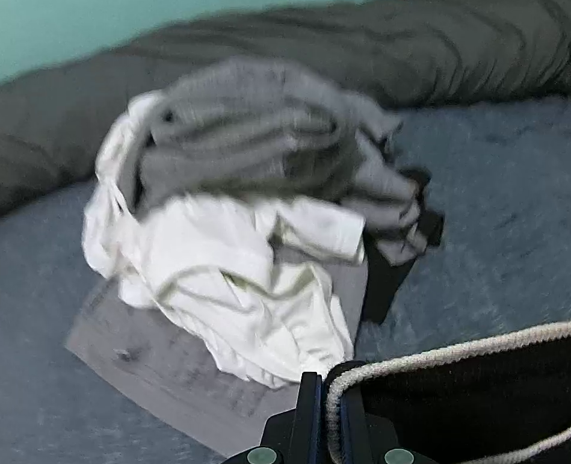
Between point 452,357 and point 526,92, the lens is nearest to point 452,357.
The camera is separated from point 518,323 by 34.2 cm.
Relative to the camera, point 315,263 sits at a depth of 35.6 cm.
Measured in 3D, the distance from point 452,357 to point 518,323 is 32.8 cm.
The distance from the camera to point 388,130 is 52.2 cm.
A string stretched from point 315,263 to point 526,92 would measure 71.0 cm.
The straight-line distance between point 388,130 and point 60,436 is 57.8 cm.
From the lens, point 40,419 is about 31.1 cm away.
